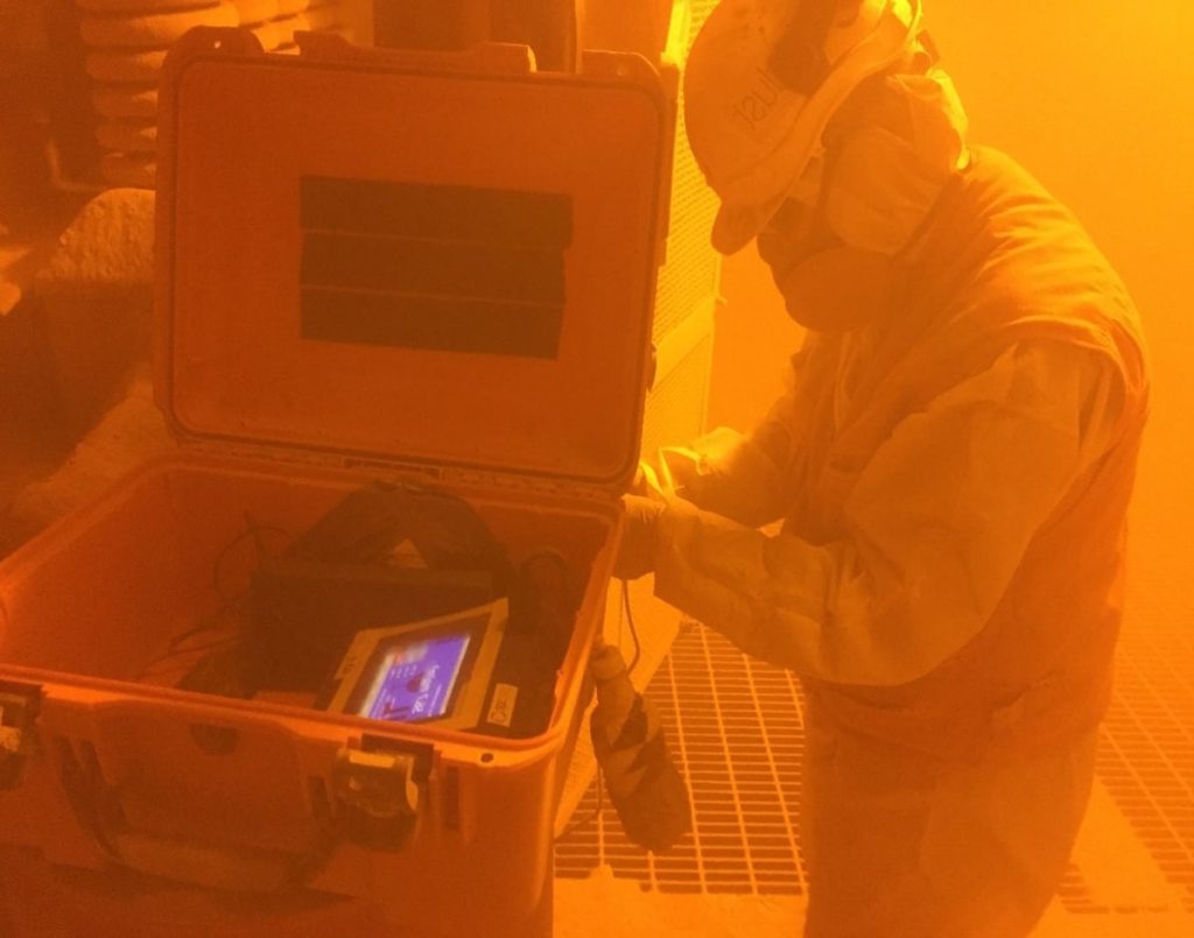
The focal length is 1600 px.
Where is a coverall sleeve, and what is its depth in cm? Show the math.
Location: (906, 527)
Edges: (731, 637), (1117, 394)
Span in pixels = sqrt((1117 - 731)^2 + (637 - 394)^2) = 456 px
Real span ≈ 45.2 cm
Distance from the camera = focal length * real span / span in pixels = 1600 * 45.2 / 456 = 158.6 cm
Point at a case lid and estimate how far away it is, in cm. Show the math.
Location: (407, 259)
Edges: (160, 216), (651, 302)
Span in pixels = sqrt((651 - 160)^2 + (302 - 216)^2) = 498 px
Real span ≈ 53.9 cm
Distance from the camera = focal length * real span / span in pixels = 1600 * 53.9 / 498 = 173.2 cm
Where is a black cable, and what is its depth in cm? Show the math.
Location: (632, 627)
Edges: (625, 580), (633, 672)
Span in pixels = sqrt((633 - 625)^2 + (672 - 580)^2) = 92 px
Real span ≈ 11.2 cm
Distance from the camera = focal length * real span / span in pixels = 1600 * 11.2 / 92 = 194.8 cm
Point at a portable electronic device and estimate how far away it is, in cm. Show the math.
Location: (428, 671)
Edges: (328, 688), (497, 661)
Span in pixels = sqrt((497 - 328)^2 + (688 - 661)^2) = 171 px
Real span ≈ 16.4 cm
Distance from the camera = focal length * real span / span in pixels = 1600 * 16.4 / 171 = 153.5 cm
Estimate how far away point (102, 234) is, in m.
2.101
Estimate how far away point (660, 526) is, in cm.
176.2
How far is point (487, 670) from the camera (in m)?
1.499
